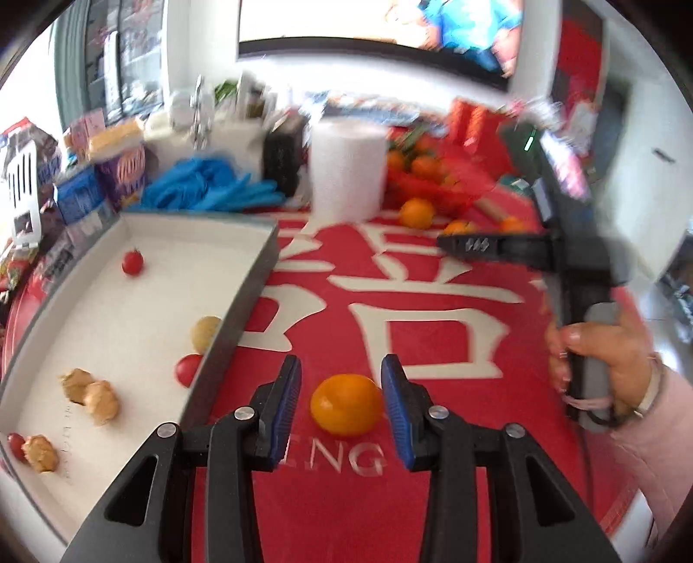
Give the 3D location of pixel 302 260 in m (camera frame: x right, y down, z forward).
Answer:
(-0.033, -0.030, 0.233)

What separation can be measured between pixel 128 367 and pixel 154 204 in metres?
0.198

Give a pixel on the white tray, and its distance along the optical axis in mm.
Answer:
[256,277], 183 mm

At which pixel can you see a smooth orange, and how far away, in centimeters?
(347, 405), 12.3 centimeters

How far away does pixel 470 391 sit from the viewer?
0.522 ft

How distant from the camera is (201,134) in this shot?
22.7 centimetres

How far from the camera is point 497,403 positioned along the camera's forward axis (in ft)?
0.500

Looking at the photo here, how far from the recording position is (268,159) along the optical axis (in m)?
0.267

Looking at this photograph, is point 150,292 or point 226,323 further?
point 150,292

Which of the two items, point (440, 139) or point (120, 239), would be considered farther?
point (440, 139)

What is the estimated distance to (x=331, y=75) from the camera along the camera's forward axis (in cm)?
134.4

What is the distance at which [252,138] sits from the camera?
24.4cm

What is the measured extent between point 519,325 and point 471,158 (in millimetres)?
1389

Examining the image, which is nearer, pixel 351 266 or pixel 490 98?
pixel 351 266

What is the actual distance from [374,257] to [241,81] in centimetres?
24.9

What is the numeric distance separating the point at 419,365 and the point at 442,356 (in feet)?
0.067

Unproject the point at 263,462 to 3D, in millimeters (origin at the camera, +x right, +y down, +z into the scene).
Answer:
(-21, 47, 62)

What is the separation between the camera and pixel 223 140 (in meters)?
0.239

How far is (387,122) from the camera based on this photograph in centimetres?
130.2
